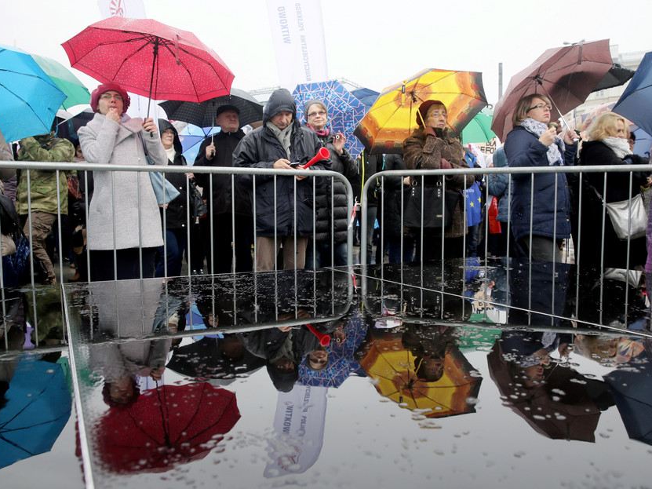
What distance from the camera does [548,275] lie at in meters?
3.35

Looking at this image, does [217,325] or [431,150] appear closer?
[217,325]

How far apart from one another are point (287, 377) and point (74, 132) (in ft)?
27.3

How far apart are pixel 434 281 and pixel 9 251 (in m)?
3.70

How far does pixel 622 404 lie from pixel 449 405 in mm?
366

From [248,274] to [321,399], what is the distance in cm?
233

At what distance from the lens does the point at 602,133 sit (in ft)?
18.2

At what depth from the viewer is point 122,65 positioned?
208 inches

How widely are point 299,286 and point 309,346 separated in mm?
1233

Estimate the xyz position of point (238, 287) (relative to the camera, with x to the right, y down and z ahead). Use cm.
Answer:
(-45, 22, 291)

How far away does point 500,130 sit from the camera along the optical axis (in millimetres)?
6510

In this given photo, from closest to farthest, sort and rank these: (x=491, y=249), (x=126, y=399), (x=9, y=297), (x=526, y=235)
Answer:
1. (x=126, y=399)
2. (x=9, y=297)
3. (x=526, y=235)
4. (x=491, y=249)

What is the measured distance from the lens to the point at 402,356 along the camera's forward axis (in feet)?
5.12

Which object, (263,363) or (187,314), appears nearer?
(263,363)

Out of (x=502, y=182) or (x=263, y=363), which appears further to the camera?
(x=502, y=182)

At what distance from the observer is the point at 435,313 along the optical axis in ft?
7.10

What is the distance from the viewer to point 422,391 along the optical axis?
4.25ft

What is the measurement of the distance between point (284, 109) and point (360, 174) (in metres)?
2.33

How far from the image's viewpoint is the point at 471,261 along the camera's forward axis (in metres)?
4.41

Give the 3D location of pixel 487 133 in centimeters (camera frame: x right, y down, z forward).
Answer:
(282, -194, 969)

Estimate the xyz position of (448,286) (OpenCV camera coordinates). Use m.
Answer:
(0.65, 0.22, 2.95)

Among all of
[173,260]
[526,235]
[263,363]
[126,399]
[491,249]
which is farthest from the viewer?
[491,249]

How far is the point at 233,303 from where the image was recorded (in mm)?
2423
